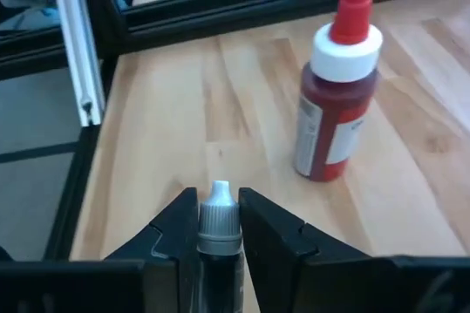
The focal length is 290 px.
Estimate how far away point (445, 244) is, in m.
0.151
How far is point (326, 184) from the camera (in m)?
0.185
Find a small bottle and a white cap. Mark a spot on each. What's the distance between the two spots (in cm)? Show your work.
Small bottle: at (340, 73), depth ≈ 12.2 cm
White cap: at (220, 237), depth ≈ 9.7 cm
Difference in the image plane ≈ 8.3 cm
Depth difference = 12.2 - 9.7 = 2.5 cm
Straight-line distance = sqrt(difference in the image plane^2 + depth difference^2) = sqrt(8.3^2 + 2.5^2) = 8.7 cm
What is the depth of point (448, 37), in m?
0.241
